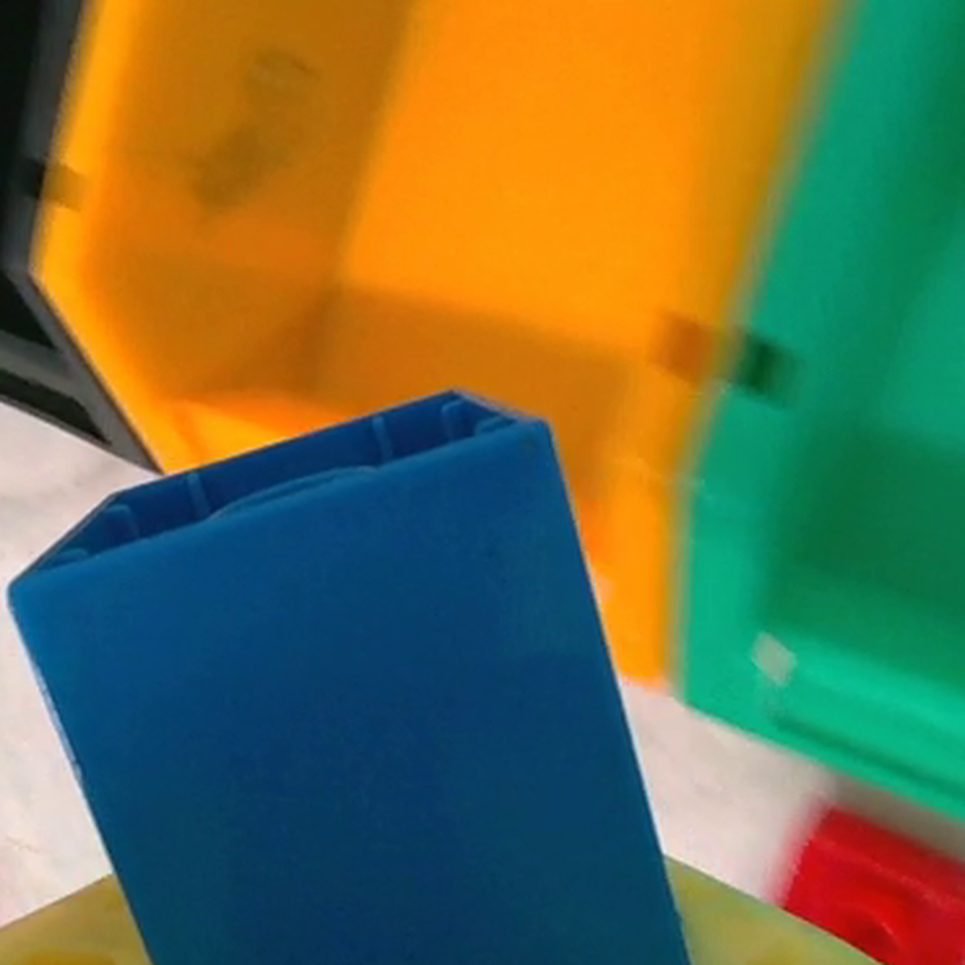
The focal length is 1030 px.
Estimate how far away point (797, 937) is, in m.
0.072
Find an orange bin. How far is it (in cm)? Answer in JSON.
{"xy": [388, 149], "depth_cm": 23.2}
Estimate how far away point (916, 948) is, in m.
0.167
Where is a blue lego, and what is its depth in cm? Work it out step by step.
Position in the image: (321, 651)
Edge pixels: (104, 840), (614, 684)
Size in the image = sqrt((614 - 104)^2 + (840 - 684)^2) = 533 px
True size ≈ 3.3 cm
Distance = focal length * true size / size in the image = 1030 * 3.3 / 533 = 6.4 cm
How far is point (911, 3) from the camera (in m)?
0.111
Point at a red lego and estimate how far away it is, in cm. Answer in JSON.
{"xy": [898, 898], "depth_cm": 16.7}
